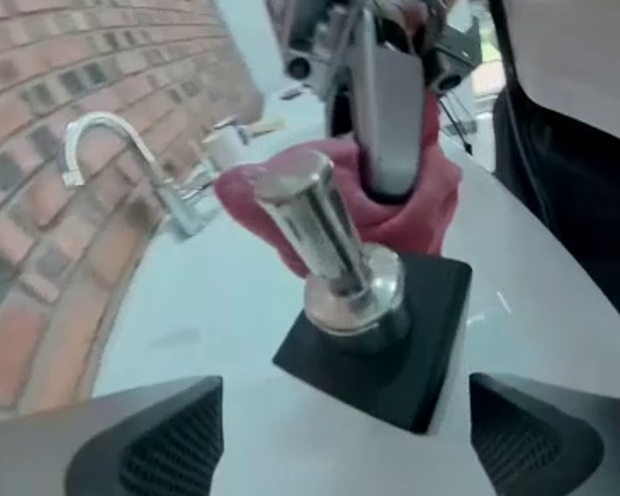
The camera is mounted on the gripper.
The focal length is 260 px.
Query: From the camera's point of view, which is nearer: pixel (228, 184) or the tap near (175, 209)?
Result: pixel (228, 184)
Query: From the camera's point of view, which is nearer: pixel (569, 366) or pixel (277, 440)?
Result: pixel (569, 366)
Query: From the camera's point of view, which is nearer: pixel (362, 218) or pixel (364, 459)?
Result: pixel (362, 218)
